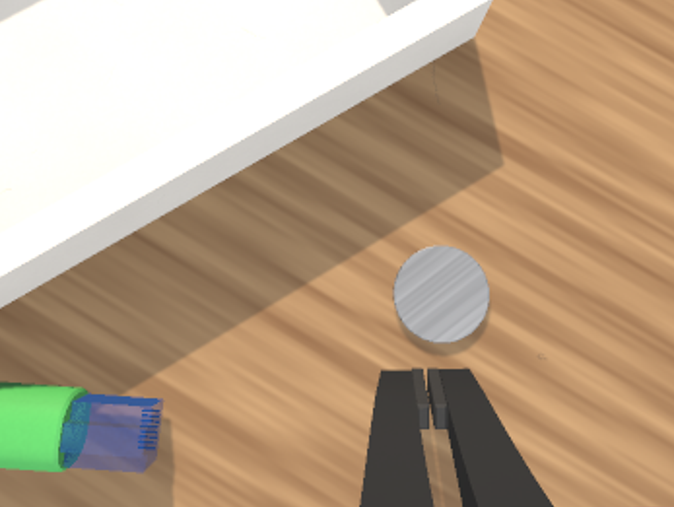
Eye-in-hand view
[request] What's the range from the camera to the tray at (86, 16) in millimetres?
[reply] 125 millimeters
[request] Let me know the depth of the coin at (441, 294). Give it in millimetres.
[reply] 122 millimeters
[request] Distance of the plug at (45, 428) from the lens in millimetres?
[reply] 115 millimeters
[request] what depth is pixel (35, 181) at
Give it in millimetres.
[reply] 125 millimeters
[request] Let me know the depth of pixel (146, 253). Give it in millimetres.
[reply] 127 millimeters
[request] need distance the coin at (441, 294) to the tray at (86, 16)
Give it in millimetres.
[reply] 96 millimeters
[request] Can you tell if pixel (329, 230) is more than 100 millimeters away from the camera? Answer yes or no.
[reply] Yes
